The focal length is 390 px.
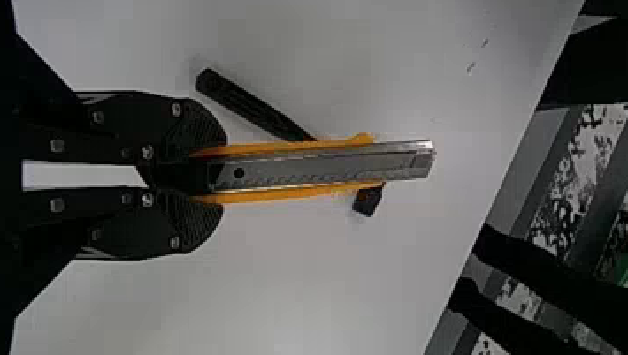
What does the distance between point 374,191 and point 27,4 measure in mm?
303

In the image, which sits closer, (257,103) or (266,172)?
(266,172)

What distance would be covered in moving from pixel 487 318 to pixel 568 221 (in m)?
0.993

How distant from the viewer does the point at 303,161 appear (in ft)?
0.599

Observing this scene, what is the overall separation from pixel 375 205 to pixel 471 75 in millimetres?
213

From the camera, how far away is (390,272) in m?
0.429

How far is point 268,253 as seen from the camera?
1.181 ft

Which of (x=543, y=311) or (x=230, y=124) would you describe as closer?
(x=230, y=124)

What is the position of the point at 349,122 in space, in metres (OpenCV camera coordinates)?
(0.036, -0.055, 0.385)

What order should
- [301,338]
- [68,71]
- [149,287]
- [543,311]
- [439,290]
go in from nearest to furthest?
[68,71]
[149,287]
[301,338]
[439,290]
[543,311]

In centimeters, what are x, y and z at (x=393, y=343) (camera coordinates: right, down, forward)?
(9.3, 19.4, 44.3)

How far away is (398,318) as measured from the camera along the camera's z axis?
0.442m

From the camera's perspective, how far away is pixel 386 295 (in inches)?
16.94

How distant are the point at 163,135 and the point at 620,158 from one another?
269.1cm

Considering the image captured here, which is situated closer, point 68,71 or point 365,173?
point 365,173

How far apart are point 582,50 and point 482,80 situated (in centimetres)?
43.3

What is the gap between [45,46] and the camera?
0.890ft

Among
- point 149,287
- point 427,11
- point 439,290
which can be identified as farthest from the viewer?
point 439,290

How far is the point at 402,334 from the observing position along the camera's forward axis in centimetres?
44.7

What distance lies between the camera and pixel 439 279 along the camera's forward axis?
46.6cm

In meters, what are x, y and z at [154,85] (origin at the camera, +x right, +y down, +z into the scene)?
(-0.121, -0.071, 0.303)

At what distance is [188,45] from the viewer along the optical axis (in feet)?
1.018

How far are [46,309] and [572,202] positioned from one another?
2.251 metres
